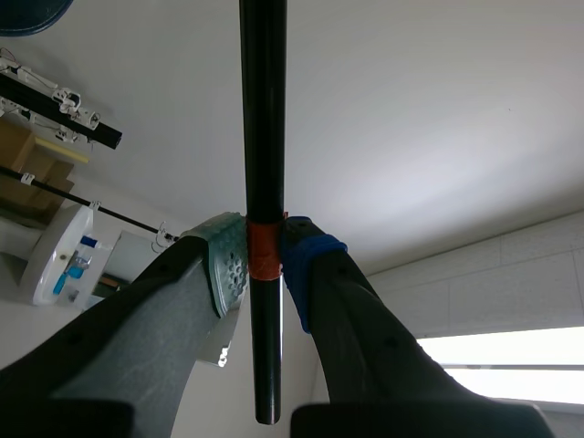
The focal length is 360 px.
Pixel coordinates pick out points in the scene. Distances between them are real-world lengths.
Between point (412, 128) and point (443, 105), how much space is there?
146 millimetres

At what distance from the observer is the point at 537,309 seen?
58.51 inches

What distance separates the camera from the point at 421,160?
1.481 metres

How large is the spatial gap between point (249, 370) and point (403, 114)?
6.746 feet

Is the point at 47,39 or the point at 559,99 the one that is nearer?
the point at 559,99

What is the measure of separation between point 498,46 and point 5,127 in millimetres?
2192

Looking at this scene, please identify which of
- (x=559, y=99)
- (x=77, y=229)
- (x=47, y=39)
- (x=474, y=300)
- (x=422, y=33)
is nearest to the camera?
(x=422, y=33)

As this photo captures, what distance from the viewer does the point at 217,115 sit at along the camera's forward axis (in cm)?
149.9

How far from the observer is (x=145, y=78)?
1.397 meters

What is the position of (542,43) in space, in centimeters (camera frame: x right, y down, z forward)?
(67.7, -48.1, 97.4)

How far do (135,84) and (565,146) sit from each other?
1.648 m

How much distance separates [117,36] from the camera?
125.0cm

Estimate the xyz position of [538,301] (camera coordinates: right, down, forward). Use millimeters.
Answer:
(1023, 360, 1497)

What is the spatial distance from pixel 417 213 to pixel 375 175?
36.7 centimetres

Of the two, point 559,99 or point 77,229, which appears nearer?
point 559,99

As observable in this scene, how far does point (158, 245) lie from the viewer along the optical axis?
94.28 inches

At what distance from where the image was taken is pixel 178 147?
175.5 cm

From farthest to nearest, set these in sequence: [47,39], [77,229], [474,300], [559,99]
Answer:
[77,229] > [474,300] > [47,39] > [559,99]

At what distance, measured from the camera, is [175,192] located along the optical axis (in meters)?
2.156

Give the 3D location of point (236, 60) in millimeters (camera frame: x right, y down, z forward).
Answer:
(-213, -545, 1240)

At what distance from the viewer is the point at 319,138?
4.915ft

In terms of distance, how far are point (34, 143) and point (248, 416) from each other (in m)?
2.172
